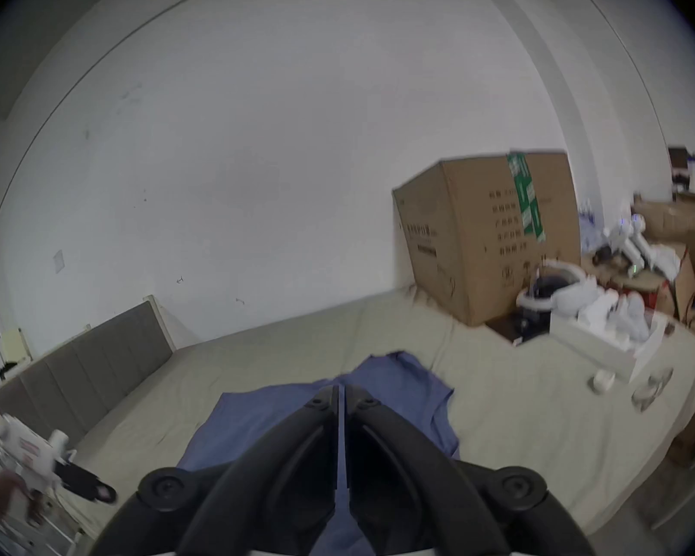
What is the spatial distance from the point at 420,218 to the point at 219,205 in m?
0.990

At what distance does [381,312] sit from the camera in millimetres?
983

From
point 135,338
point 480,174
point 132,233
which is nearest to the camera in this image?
point 480,174

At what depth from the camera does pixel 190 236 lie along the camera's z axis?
115.7 centimetres

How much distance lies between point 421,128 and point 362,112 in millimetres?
320

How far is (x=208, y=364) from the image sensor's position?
0.907 metres

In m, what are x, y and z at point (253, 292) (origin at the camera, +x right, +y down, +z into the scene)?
(-0.498, 0.072, 1.237)

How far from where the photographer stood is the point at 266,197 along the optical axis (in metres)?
1.148

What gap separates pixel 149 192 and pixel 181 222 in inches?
12.72

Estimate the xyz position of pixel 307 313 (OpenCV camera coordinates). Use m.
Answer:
(-0.214, 0.189, 1.280)

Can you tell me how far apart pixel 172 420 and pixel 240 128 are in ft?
4.394

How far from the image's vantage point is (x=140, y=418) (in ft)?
1.836

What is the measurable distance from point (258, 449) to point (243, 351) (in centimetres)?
102.3

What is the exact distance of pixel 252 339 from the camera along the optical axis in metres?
1.083

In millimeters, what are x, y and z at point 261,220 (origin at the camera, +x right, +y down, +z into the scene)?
(-431, -294, 1169)

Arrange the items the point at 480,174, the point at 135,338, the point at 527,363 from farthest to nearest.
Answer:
1. the point at 135,338
2. the point at 480,174
3. the point at 527,363

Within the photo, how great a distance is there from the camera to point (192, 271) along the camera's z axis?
1195 mm

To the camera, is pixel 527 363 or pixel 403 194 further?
pixel 403 194

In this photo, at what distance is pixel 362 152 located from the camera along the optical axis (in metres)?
1.130

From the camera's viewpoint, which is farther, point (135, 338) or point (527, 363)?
point (135, 338)

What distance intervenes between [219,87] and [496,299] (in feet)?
5.532

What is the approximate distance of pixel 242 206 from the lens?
1.148 metres
